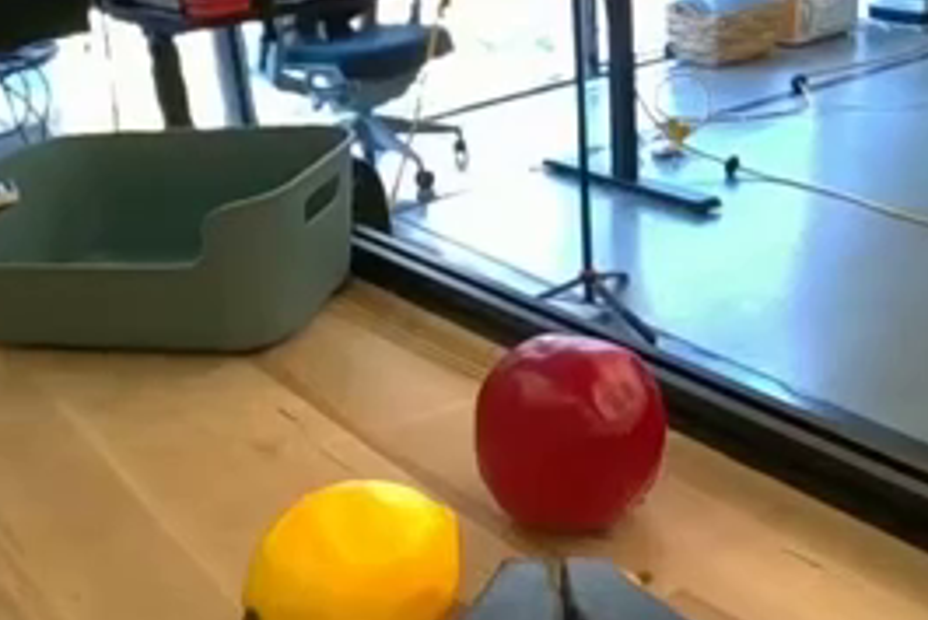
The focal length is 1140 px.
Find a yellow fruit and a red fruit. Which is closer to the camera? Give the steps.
Yellow fruit: at (355, 569), depth ≈ 31.7 cm
Red fruit: at (572, 429), depth ≈ 36.8 cm
Depths: 31.7 < 36.8
Answer: yellow fruit
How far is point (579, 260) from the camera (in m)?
3.093
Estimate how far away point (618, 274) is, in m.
3.023
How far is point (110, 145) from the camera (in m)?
0.659
